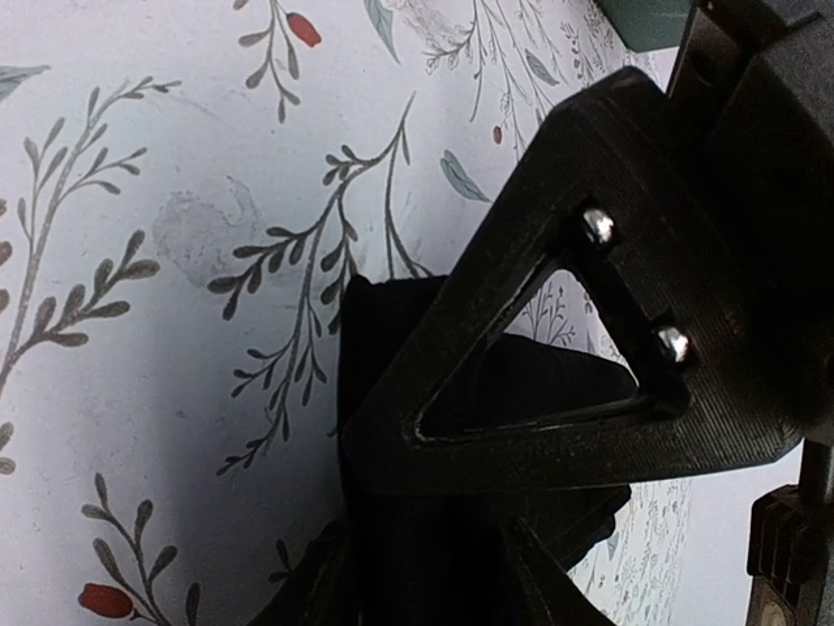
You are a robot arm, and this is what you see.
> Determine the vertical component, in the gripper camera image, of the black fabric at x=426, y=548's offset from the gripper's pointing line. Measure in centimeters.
0.5 cm down
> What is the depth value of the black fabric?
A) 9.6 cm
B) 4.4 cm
A
